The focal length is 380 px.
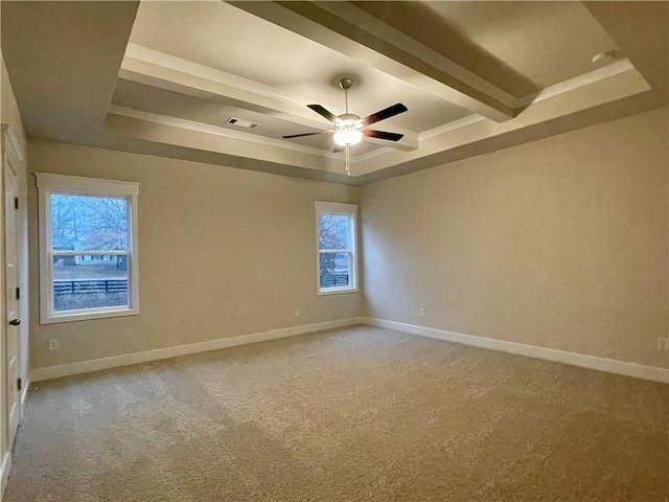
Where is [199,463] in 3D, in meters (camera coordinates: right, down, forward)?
(-0.84, 1.32, 2.35)

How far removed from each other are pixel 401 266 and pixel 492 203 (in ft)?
5.89

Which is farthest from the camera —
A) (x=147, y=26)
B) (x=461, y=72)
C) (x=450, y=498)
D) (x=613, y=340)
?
(x=613, y=340)

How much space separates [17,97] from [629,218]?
5704mm

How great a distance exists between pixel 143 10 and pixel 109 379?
351 cm

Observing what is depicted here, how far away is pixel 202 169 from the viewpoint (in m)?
5.20

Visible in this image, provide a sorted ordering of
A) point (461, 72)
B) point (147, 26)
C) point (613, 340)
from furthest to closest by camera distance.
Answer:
1. point (613, 340)
2. point (461, 72)
3. point (147, 26)

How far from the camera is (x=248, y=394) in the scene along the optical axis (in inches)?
137

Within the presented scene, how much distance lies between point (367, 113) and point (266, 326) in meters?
3.37

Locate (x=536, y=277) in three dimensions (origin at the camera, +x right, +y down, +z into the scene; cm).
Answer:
(245, 32, 458)

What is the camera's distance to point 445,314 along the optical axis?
5.57 metres

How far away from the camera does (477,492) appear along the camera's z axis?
79.7 inches

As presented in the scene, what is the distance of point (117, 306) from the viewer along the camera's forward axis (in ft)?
15.2

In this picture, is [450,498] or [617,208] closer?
[450,498]

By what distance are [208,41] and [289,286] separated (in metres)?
3.81

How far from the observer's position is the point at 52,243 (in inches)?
166

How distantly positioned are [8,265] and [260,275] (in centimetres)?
333

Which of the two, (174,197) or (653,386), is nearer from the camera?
(653,386)

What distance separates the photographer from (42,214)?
411 cm

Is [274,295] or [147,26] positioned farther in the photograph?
[274,295]

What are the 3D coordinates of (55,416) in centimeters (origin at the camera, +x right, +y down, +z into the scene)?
(-227, 135, 308)

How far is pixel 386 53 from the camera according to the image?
9.08 feet

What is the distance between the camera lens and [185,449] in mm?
2529
